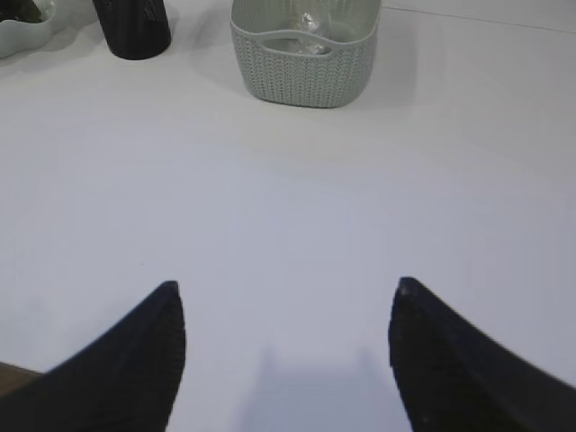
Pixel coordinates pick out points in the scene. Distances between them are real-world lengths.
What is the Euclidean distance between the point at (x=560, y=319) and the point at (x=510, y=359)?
~32.8 cm
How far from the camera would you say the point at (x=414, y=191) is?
~42.9 cm
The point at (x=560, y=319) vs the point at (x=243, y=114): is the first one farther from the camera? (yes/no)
no
